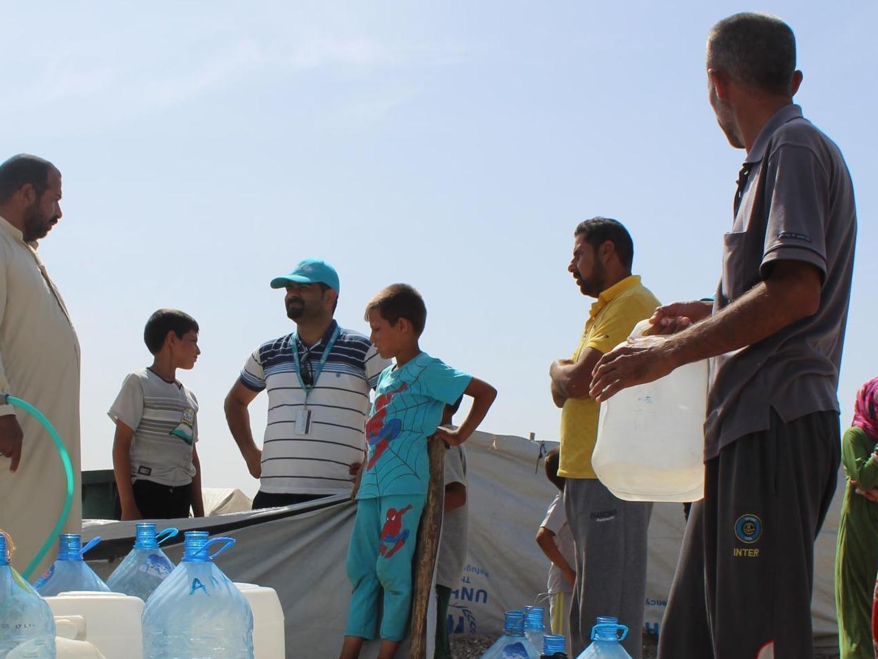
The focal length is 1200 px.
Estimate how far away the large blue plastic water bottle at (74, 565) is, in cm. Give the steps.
Edges: (36, 587), (109, 588)
True size ≈ 20.9 cm
Size in pixels = √((109 − 36)² + (588 − 587)²) = 73 px
Distance = focal length × true size ÷ size in pixels = 1200 × 20.9 ÷ 73 = 343.6 cm
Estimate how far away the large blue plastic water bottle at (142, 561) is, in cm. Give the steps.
Edges: (170, 527), (134, 596)
True size ≈ 25.5 cm
Size in pixels = √((170 − 134)² + (596 − 527)²) = 78 px
Distance = focal length × true size ÷ size in pixels = 1200 × 25.5 ÷ 78 = 392.3 cm
